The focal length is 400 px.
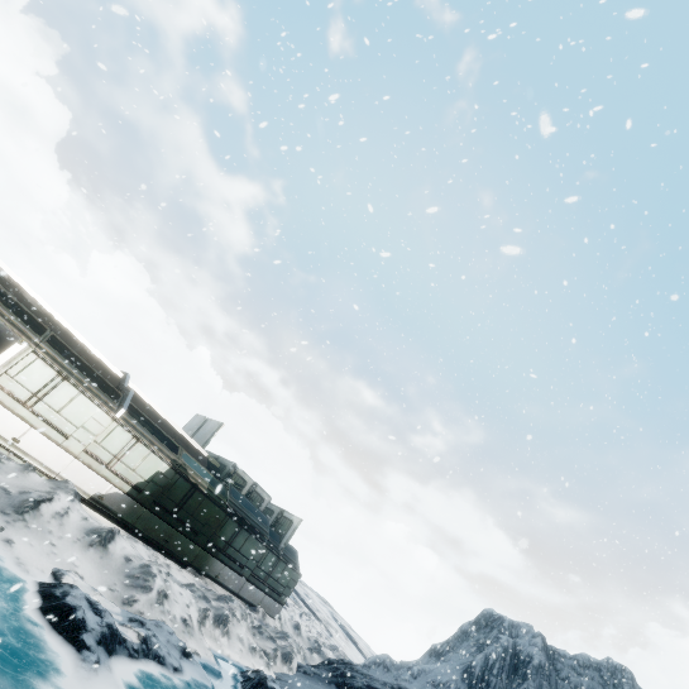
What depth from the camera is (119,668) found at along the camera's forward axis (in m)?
7.13

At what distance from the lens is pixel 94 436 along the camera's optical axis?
15.0 meters

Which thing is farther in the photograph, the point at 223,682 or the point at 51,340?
the point at 51,340

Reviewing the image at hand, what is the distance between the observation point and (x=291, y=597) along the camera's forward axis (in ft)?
123

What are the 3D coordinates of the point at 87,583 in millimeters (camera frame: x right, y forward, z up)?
(-6315, 9830, -5919)

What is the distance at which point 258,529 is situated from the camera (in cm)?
2001

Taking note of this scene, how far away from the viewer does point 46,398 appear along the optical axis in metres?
13.9

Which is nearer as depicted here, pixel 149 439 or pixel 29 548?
pixel 29 548

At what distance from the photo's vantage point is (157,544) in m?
16.8

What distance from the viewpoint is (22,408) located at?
1340cm

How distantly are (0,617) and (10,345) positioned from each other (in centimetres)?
954

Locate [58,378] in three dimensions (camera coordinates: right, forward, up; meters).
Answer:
(-9.89, 14.11, -1.24)

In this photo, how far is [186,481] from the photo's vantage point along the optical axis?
17637 millimetres

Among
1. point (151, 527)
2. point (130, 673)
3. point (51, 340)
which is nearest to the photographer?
point (130, 673)

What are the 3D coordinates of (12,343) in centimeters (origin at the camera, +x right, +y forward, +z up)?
(-1079, 1329, -2)

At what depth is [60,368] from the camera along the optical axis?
14.4 metres

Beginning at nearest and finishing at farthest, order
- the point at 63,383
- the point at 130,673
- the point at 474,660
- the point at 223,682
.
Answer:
the point at 130,673 → the point at 223,682 → the point at 63,383 → the point at 474,660

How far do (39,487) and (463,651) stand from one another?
35239mm

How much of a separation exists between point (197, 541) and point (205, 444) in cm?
713

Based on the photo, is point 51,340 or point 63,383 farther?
point 51,340

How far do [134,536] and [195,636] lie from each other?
6.17 m

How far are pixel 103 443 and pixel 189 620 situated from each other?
717 cm

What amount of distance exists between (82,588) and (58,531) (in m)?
2.05
